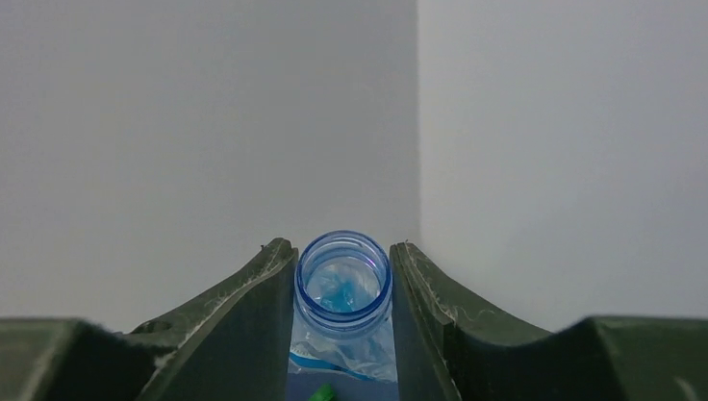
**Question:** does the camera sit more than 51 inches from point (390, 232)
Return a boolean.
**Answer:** false

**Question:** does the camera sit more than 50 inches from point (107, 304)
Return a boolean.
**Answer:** false

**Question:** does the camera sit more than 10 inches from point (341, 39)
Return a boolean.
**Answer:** true

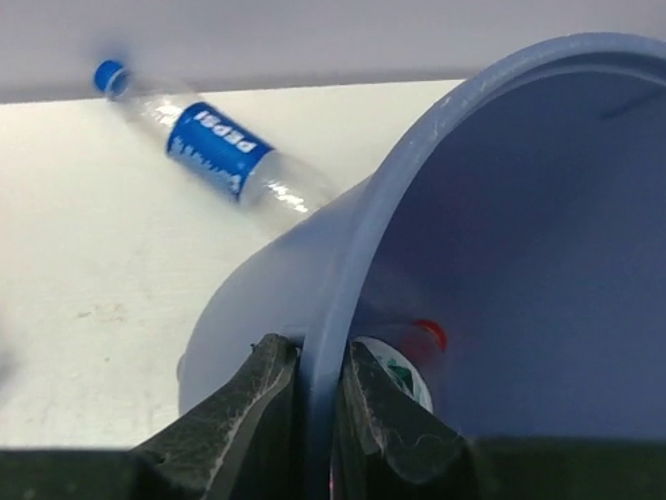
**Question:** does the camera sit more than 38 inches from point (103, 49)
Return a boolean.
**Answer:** false

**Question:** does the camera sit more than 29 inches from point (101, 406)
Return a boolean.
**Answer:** false

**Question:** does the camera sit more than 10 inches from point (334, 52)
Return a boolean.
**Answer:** true

